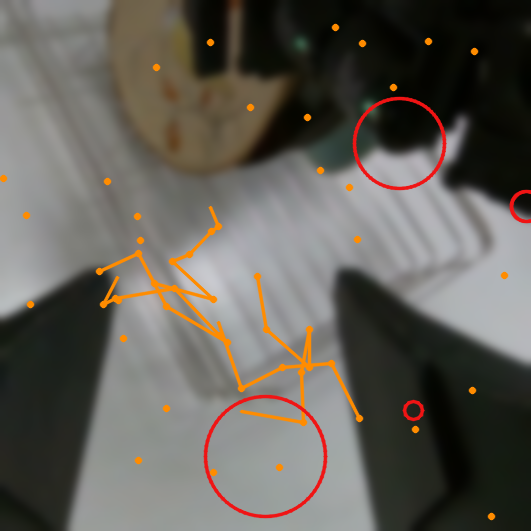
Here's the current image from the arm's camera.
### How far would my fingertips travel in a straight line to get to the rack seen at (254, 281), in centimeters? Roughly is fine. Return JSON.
{"answer_cm": 36}

